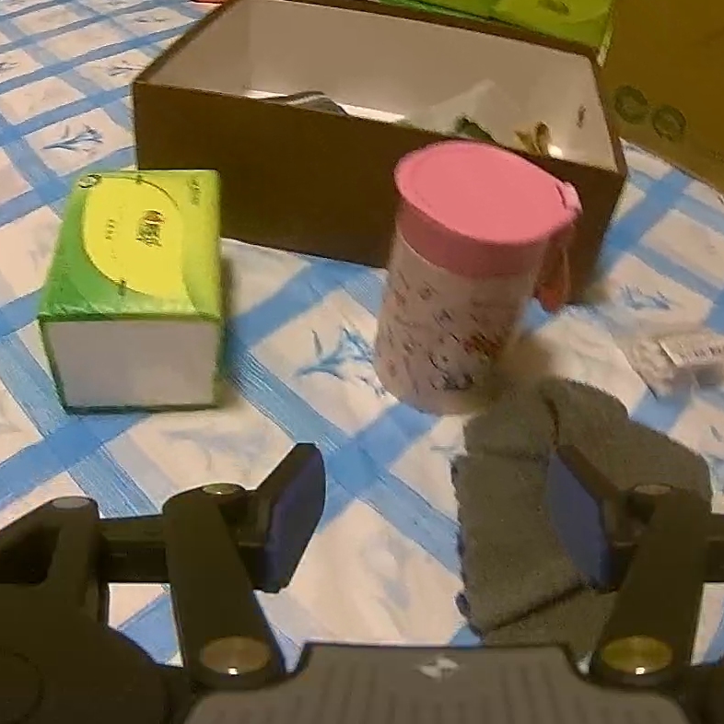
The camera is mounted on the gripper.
Operator: What would the pink-lidded cup at x=484, y=225 measure tip to tip?
Robot: It comes to about 15.6 centimetres.
Operator: Give me the range from the camera to the pink-lidded cup at x=484, y=225.
Robot: 33.5 centimetres.
